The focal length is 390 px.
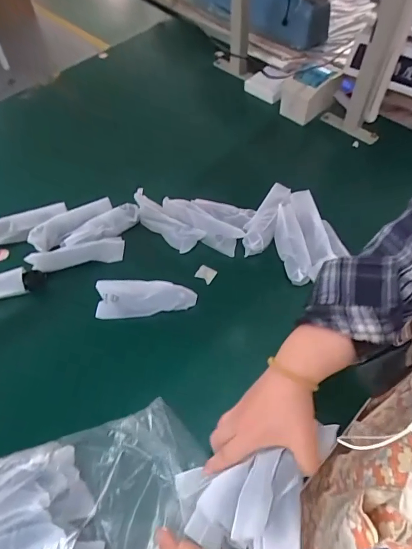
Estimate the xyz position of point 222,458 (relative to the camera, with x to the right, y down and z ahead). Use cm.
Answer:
(1.7, 18.5, 38.8)

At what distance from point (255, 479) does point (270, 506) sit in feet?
0.085

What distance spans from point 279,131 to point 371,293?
0.658 meters

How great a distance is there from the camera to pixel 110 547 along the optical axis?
43.2 cm

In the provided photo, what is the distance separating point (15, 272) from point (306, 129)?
0.657m

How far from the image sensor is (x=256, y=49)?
88.6 centimetres

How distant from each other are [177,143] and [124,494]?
3.070ft

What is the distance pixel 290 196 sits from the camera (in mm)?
672

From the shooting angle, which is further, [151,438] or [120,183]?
[120,183]

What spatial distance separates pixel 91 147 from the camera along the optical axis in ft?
4.011

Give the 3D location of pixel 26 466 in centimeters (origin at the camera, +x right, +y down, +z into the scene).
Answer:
(-19.5, 20.9, 42.0)

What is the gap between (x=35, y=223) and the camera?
0.667 m

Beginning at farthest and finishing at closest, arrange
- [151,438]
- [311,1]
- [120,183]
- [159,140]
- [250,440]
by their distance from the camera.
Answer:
[120,183] → [159,140] → [311,1] → [151,438] → [250,440]

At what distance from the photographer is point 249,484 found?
352 millimetres

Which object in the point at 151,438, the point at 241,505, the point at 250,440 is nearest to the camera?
the point at 241,505

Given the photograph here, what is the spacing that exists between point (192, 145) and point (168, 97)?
0.157m

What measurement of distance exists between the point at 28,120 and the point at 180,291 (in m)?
0.751

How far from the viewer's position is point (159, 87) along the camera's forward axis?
0.986 meters

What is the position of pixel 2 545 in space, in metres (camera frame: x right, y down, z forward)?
(-0.200, 0.267, 0.381)

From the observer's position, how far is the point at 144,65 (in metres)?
0.953

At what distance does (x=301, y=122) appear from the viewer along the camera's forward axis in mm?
877

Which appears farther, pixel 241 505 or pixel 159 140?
pixel 159 140

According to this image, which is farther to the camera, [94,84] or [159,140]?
[159,140]
